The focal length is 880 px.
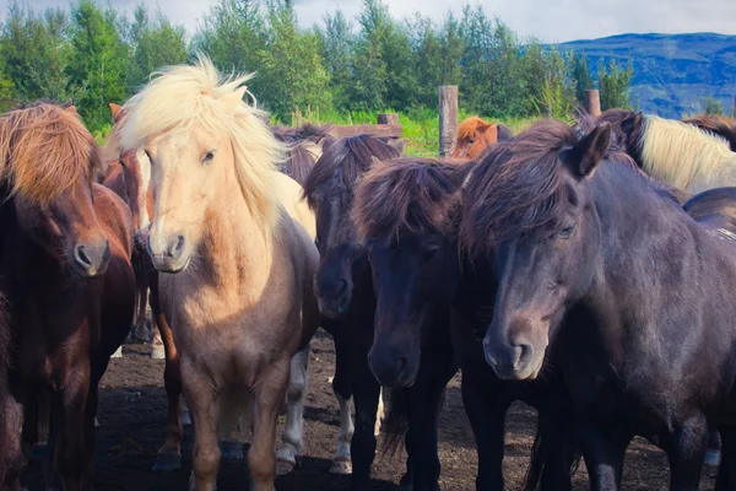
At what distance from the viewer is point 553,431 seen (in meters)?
4.06

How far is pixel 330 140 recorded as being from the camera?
6191mm

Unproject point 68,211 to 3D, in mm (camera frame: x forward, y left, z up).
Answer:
(4203, 1430, 161)

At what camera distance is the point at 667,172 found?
7133 millimetres

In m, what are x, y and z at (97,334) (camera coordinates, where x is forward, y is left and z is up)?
(4.68, 1.44, -0.47)

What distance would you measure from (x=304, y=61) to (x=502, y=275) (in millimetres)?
24806

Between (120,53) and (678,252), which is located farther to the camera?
(120,53)

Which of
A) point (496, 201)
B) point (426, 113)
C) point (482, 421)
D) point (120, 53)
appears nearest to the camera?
point (496, 201)

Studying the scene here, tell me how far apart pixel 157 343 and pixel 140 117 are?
5038mm

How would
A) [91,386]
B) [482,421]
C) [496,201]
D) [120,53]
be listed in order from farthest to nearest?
[120,53] > [91,386] > [482,421] > [496,201]

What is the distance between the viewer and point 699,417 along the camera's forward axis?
11.4ft

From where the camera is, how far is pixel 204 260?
14.3 ft

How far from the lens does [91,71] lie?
29594 mm

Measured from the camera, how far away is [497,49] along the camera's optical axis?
31.9 metres

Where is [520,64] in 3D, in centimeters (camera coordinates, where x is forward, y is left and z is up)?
(2973, -515, 610)

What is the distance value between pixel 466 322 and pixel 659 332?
91cm

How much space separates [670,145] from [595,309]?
417 centimetres

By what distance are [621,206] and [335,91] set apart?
2805 cm

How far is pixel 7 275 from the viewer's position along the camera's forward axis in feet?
14.4

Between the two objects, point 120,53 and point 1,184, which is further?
point 120,53

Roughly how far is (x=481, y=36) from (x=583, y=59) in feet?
34.9

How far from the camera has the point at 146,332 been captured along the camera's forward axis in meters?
9.88

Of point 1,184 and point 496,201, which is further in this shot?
point 1,184
